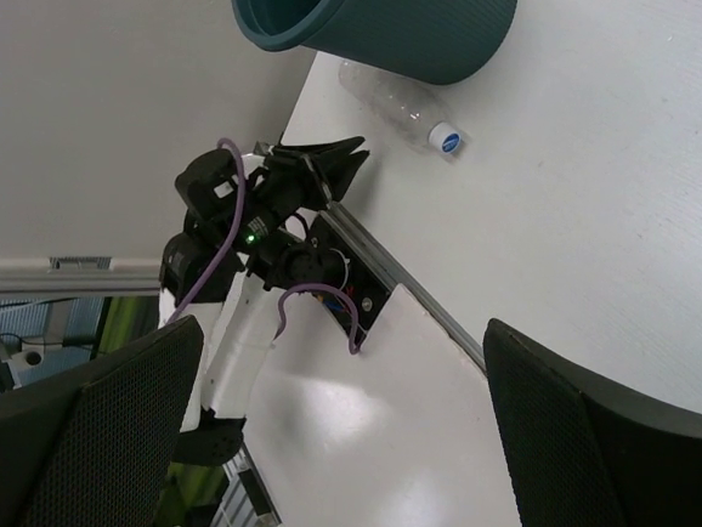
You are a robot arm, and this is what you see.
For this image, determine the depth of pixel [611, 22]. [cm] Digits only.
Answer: 45.1
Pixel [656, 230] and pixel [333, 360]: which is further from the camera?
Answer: pixel [333, 360]
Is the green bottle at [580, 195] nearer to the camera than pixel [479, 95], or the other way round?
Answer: not in frame
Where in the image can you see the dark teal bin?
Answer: [386, 13]
